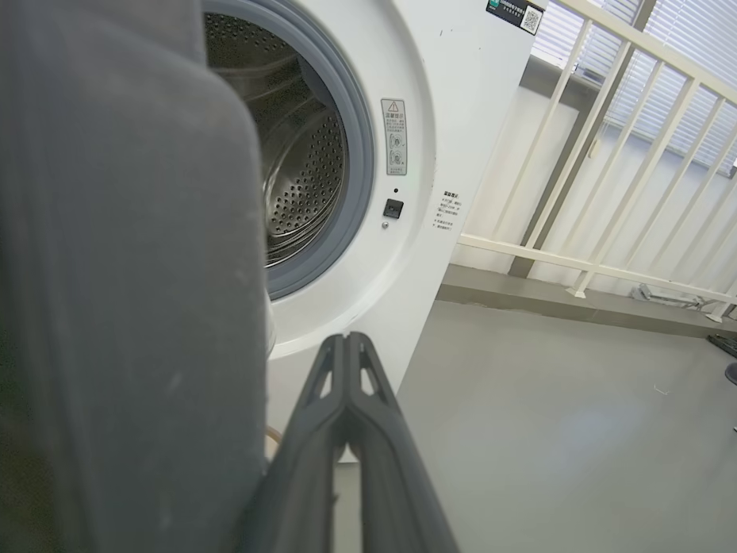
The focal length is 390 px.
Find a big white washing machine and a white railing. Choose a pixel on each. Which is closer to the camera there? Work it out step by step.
Big white washing machine: pixel (374, 80), depth: about 39.7 cm
White railing: pixel (719, 220), depth: about 152.6 cm
Depths: 39.7 < 152.6
Closer to the camera: big white washing machine
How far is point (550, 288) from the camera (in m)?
1.592
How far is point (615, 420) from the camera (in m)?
0.990
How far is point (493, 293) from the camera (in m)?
1.456
